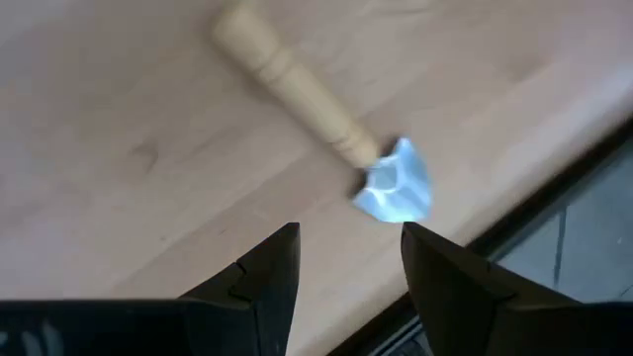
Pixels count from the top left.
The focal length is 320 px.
From the camera's view, which of the two is not the leftmost: the wooden handle or the wooden-handled trowel?
(1) the wooden handle
(2) the wooden-handled trowel
Answer: (2) the wooden-handled trowel
Suppose the picture is drawn on a screen starting at its top row. Which shows up first, the wooden handle or the wooden-handled trowel?
(1) the wooden-handled trowel
(2) the wooden handle
Answer: (2) the wooden handle
For which would a laser rangefinder at the camera measure a longer light flight time: the wooden-handled trowel or the wooden handle?
(1) the wooden handle
(2) the wooden-handled trowel
Answer: (2) the wooden-handled trowel
With view-space z negative in front of the camera, would the wooden handle or the wooden-handled trowel have a z of smaller magnitude? Pick the wooden-handled trowel or the wooden handle.
(1) the wooden-handled trowel
(2) the wooden handle
Answer: (2) the wooden handle
Working left-to-right across the frame, which of the wooden handle and the wooden-handled trowel gets handled last, the wooden handle or the wooden-handled trowel?
(1) the wooden handle
(2) the wooden-handled trowel
Answer: (2) the wooden-handled trowel
